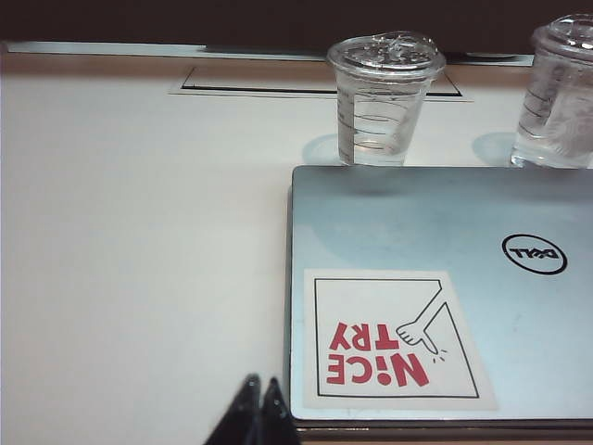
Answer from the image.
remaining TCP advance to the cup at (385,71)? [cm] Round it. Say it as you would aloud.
Twenty-seven centimetres.

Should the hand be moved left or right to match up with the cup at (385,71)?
Right.

